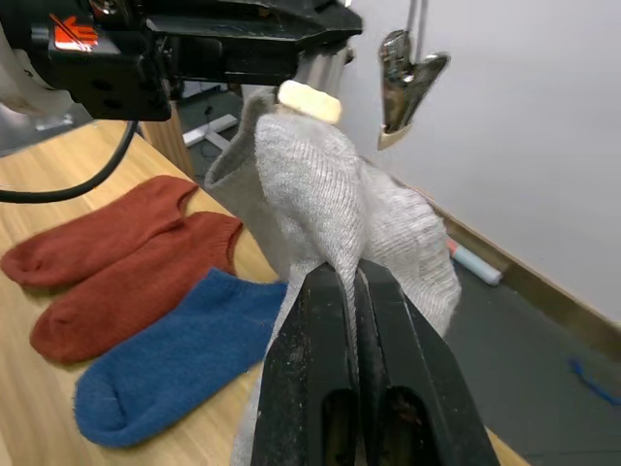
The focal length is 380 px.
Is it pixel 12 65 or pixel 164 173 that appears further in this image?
pixel 164 173

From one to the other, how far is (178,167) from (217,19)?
411 millimetres

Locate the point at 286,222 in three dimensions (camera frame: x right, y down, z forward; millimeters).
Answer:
(-7, -2, 105)

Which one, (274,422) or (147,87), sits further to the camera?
(147,87)

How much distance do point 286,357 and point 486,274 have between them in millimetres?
1227

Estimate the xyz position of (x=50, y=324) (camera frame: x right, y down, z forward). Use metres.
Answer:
(-0.210, 0.077, 0.302)

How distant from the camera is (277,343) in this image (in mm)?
68

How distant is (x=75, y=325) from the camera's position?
0.301 meters

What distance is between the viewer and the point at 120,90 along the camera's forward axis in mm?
130

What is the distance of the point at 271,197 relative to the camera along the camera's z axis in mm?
107

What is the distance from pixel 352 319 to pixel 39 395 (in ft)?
1.037

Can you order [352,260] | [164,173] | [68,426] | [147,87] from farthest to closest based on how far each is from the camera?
[164,173]
[68,426]
[147,87]
[352,260]

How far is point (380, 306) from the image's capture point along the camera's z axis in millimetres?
72

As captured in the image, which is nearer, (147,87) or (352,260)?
(352,260)

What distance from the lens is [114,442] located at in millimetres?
242

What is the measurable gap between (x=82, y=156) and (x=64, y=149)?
37 mm

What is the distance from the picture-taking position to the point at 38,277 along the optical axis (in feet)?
1.111

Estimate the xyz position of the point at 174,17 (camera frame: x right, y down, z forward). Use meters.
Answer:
(-0.046, -0.070, 0.125)

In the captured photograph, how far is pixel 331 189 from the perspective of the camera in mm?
97

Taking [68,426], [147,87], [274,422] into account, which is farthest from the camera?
[68,426]

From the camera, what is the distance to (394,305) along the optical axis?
7.3 centimetres

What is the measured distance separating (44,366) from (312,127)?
321 mm

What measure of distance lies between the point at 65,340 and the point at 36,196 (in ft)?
0.537
